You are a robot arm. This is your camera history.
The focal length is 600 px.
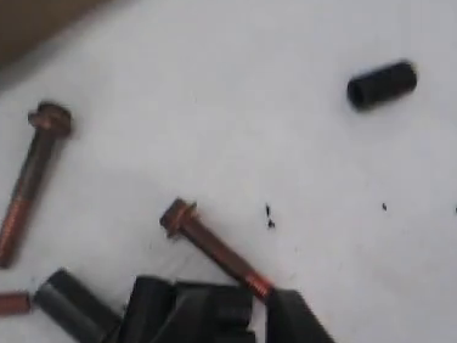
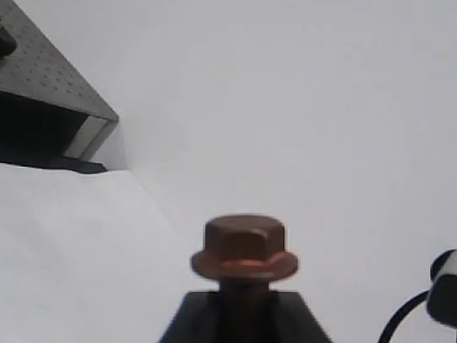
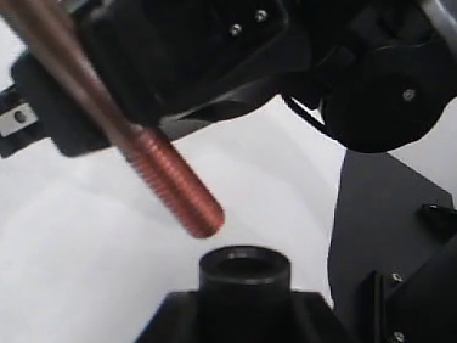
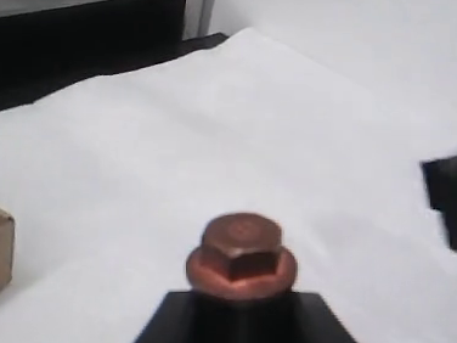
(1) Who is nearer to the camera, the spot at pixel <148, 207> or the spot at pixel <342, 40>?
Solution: the spot at pixel <148, 207>
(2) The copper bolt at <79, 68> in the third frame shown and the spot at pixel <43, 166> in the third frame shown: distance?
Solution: around 26.1 centimeters
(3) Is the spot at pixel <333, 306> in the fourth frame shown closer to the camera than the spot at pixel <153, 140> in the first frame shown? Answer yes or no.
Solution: no
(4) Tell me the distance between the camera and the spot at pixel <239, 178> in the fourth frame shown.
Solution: around 51.8 centimeters
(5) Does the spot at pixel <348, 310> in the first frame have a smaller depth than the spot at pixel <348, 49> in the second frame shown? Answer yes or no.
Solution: yes
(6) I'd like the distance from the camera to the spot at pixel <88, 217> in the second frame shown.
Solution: around 68.8 centimeters
